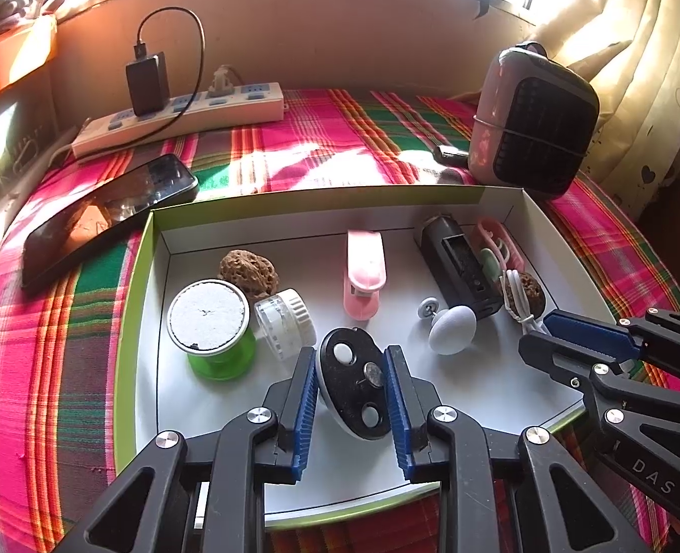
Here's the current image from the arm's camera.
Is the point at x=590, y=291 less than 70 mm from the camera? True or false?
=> False.
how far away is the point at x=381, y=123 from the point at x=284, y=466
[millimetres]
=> 338 mm.
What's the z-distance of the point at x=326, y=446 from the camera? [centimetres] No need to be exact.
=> 11 cm.
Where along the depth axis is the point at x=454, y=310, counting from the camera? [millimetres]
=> 130 mm.
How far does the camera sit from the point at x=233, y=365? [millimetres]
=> 125 mm.
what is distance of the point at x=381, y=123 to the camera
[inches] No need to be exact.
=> 12 in.
